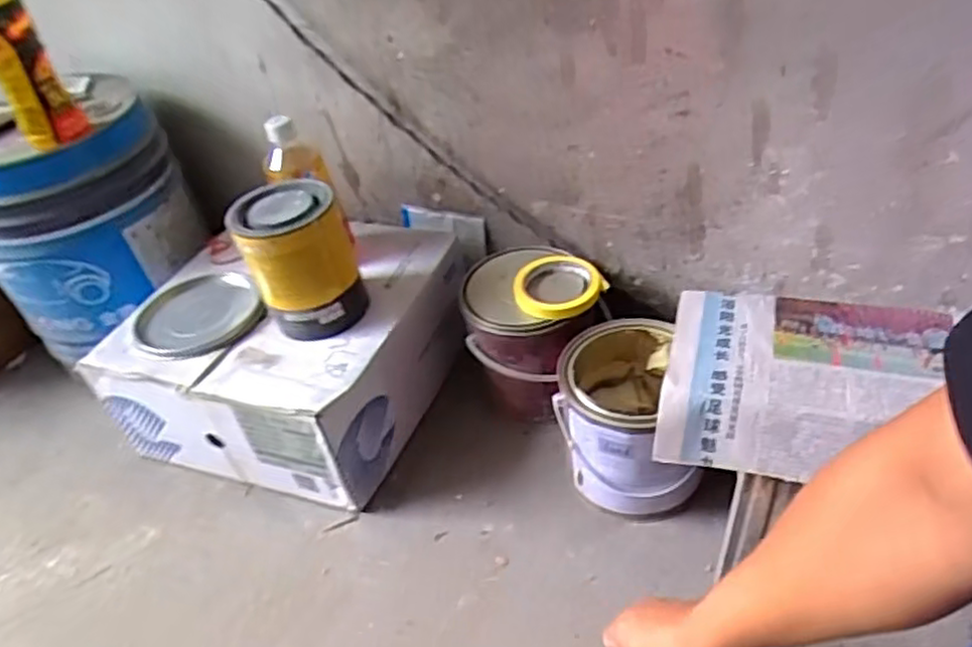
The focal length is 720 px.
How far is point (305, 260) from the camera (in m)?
0.731
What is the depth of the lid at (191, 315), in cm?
83.7
